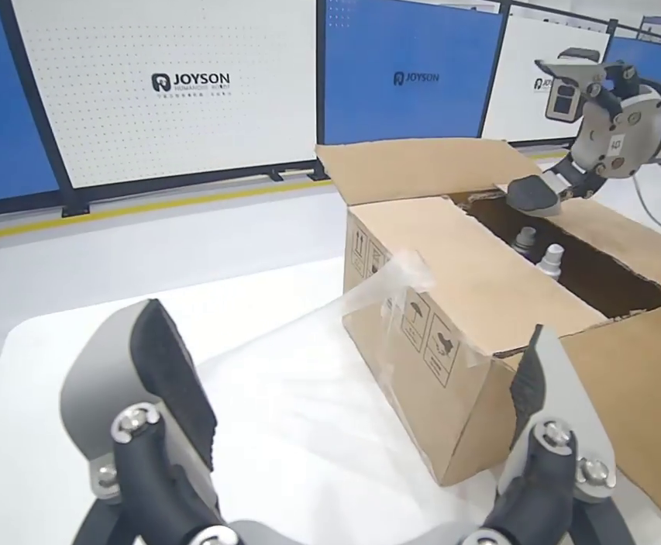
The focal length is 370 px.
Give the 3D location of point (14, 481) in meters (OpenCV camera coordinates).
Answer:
(-0.281, 0.182, 0.306)

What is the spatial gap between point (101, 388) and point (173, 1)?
252.4cm

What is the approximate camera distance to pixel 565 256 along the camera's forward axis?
374 millimetres

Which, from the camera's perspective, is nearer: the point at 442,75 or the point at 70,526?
the point at 70,526

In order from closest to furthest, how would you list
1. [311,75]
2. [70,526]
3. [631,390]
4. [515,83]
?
1. [631,390]
2. [70,526]
3. [311,75]
4. [515,83]

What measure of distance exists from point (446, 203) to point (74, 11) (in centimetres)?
230.2

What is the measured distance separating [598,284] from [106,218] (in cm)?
240.4

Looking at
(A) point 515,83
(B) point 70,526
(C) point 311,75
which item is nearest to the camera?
(B) point 70,526

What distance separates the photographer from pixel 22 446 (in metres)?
0.333

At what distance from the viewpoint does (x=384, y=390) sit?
14.89 inches

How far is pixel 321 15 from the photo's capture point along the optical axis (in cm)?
236.5

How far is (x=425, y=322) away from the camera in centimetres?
27.7

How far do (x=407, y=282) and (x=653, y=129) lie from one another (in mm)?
245

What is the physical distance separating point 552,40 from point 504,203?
360.4 centimetres

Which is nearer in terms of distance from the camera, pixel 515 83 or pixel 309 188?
pixel 309 188

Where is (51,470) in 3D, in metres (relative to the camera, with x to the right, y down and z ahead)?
(-0.252, 0.177, 0.315)

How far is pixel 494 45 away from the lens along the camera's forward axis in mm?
2921

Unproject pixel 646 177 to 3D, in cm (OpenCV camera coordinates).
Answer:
(270.6, -83.5, 302.6)

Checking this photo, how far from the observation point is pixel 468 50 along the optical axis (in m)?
2.857

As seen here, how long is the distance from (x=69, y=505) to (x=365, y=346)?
1.007 ft

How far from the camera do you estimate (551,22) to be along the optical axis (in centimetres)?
300.5

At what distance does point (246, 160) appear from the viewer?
254.8 cm

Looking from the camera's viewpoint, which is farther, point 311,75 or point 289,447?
point 311,75
